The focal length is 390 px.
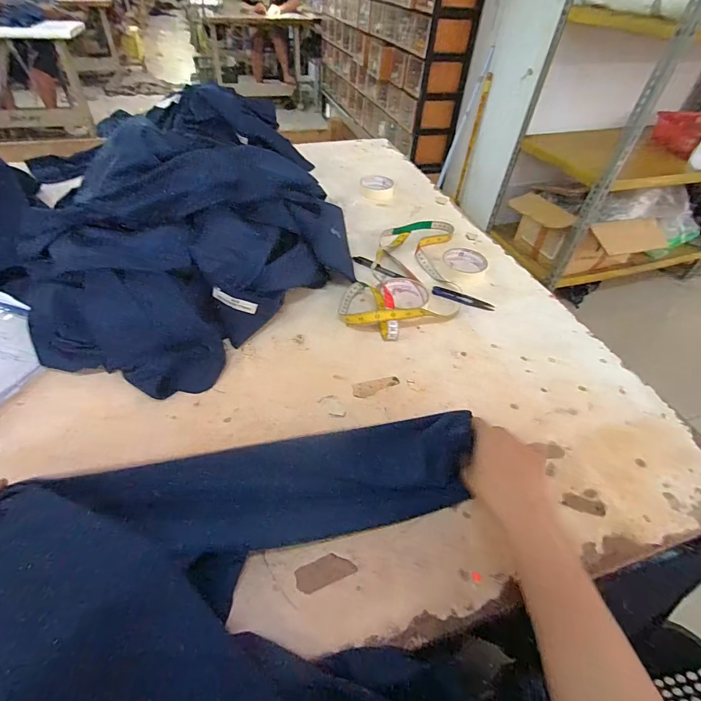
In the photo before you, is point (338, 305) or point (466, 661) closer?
point (466, 661)

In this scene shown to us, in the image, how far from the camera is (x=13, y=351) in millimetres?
529

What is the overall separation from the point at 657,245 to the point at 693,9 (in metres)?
0.91

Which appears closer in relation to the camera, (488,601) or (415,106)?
(488,601)

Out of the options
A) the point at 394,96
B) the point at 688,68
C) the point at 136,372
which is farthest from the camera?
the point at 394,96

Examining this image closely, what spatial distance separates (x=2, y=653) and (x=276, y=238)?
0.50m

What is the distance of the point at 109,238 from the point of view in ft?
1.68

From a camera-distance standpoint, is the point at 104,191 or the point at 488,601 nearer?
the point at 488,601

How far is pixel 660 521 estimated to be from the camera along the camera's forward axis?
1.403ft

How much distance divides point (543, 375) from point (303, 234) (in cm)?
41.3

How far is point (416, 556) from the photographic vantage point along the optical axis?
1.299 feet

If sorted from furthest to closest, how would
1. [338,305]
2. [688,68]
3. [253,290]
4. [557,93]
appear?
1. [688,68]
2. [557,93]
3. [338,305]
4. [253,290]

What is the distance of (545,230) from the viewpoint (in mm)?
1710

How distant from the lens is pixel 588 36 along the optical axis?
129.7 centimetres

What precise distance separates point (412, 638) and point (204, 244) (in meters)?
0.51

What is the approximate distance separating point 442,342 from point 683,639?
71.0cm

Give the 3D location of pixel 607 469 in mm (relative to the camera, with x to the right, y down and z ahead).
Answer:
(301, 138, 467)

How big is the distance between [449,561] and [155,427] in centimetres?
36.2

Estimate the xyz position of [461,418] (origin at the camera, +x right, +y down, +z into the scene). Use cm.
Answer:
(12.7, 7.7, 45.1)

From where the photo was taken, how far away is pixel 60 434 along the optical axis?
46.6 cm

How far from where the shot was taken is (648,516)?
0.43m

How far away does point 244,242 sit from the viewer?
1.844 ft

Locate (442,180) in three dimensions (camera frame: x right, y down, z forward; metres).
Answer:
(0.510, -0.953, 2.139)
